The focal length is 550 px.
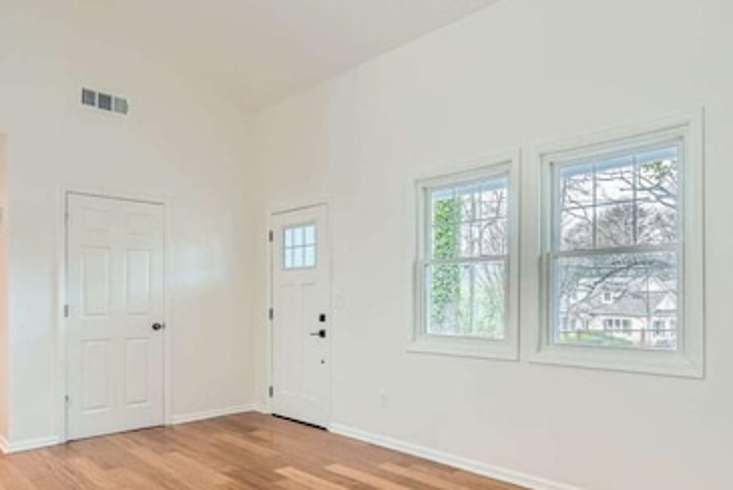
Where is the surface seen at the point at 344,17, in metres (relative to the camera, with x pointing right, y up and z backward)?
(-0.13, 1.67, -4.29)

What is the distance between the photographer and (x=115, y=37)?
523cm

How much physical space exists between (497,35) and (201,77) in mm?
3152

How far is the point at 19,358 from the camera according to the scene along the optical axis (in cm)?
460

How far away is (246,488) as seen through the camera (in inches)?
132

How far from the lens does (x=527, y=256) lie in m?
3.37

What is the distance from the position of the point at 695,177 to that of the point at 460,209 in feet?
5.46

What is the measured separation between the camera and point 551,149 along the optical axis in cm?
328

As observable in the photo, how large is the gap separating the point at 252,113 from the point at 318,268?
2.01 meters

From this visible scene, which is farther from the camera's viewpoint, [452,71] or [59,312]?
[59,312]

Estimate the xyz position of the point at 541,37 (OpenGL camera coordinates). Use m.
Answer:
(1.10, 1.27, -3.40)

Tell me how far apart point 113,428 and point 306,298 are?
200 cm

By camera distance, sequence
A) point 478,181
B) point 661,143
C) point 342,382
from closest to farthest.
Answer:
point 661,143 < point 478,181 < point 342,382

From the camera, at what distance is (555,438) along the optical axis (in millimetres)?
3072

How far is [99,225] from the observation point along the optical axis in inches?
199

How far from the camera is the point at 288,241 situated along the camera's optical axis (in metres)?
5.49

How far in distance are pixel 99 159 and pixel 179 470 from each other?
2.78 meters

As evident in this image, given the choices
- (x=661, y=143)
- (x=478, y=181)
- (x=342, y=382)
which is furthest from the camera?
(x=342, y=382)

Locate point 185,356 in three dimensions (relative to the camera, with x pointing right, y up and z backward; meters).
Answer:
(-1.69, -1.09, -5.39)

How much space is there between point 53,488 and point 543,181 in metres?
3.59

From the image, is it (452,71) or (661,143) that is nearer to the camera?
(661,143)

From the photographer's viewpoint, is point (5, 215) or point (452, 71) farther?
point (5, 215)

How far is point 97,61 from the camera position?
5.14 meters
